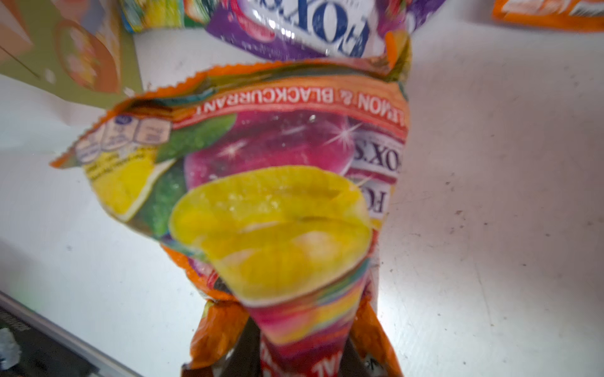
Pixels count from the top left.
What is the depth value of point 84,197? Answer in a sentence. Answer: From the lens, point 84,197 is about 20.4 centimeters away.
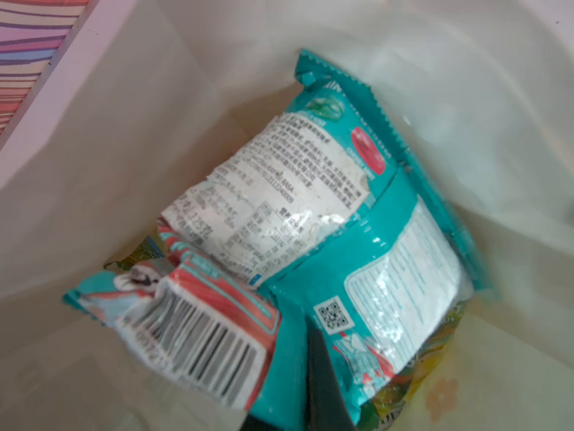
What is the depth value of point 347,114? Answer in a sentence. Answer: From the lens, point 347,114 is about 8.1 centimeters away.
